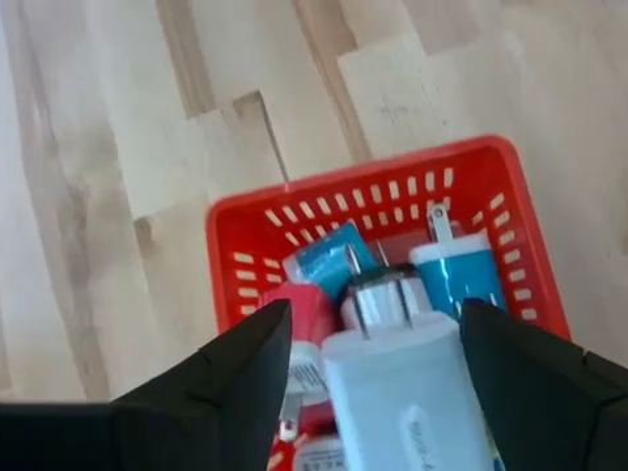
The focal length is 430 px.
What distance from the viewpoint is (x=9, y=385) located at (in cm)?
22.8

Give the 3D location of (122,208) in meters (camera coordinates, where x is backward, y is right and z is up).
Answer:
(-0.231, -0.101, 0.014)

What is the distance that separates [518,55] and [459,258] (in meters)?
0.114

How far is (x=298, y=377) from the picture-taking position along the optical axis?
129mm

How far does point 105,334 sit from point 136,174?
84mm

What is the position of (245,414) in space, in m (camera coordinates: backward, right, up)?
(-0.070, -0.011, -0.029)

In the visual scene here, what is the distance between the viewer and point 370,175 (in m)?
0.146

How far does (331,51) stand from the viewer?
218 millimetres

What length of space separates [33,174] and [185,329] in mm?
130

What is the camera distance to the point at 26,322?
232 millimetres

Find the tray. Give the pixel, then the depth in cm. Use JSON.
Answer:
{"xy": [534, 249], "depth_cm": 13.2}

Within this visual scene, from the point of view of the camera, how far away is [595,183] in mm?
174

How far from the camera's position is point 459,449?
0.099 meters

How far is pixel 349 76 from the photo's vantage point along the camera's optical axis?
213 millimetres

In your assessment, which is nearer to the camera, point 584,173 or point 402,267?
point 402,267

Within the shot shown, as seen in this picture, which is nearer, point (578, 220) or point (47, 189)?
point (578, 220)

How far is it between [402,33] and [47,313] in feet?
0.766

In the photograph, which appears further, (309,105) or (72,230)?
(72,230)
